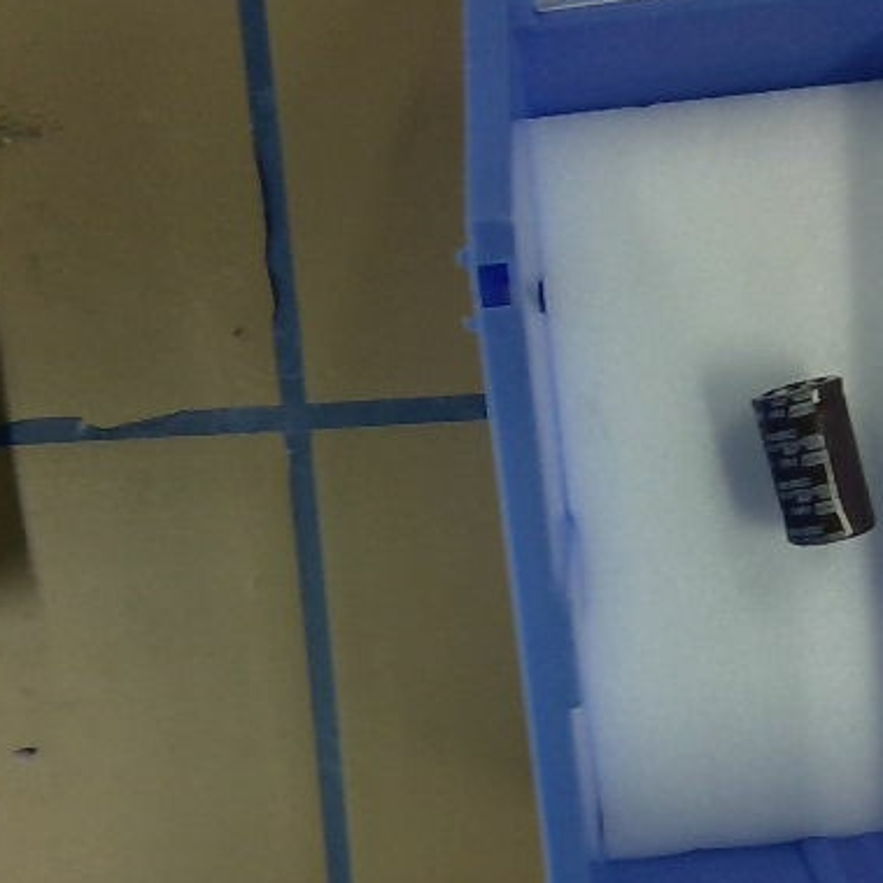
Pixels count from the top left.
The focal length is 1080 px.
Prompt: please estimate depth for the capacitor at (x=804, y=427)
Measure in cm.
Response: 35.9 centimetres

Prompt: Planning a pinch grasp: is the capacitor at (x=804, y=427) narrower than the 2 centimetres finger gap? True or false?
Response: false

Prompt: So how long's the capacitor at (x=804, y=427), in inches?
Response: 2.2 inches

